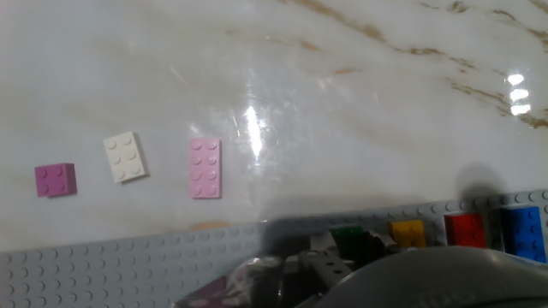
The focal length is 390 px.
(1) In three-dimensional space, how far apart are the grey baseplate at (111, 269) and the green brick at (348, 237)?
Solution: 12.6 centimeters.
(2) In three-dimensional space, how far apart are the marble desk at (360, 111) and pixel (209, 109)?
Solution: 8.5 centimeters.
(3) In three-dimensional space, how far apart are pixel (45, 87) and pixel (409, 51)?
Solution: 20.5 centimeters.
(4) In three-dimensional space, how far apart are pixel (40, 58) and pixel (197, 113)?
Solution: 9.1 centimeters.
